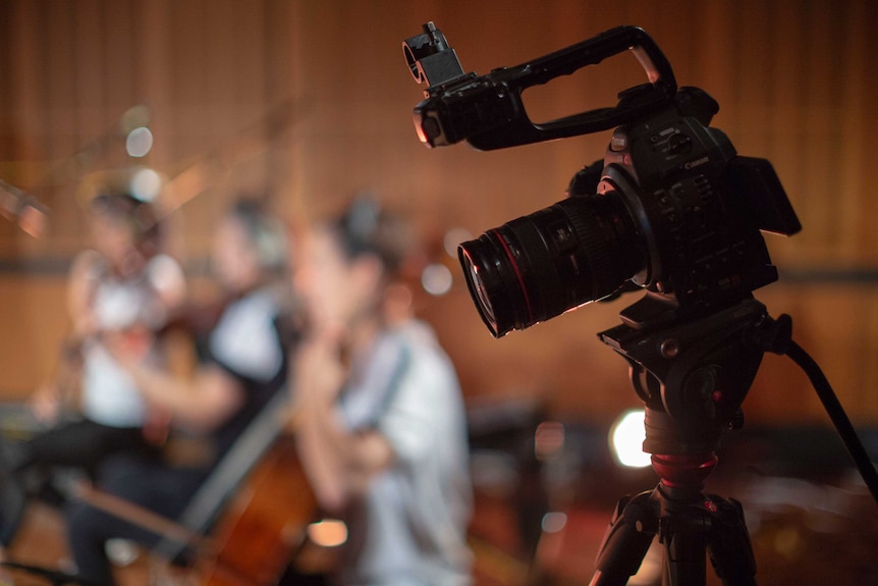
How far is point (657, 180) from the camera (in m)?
2.162
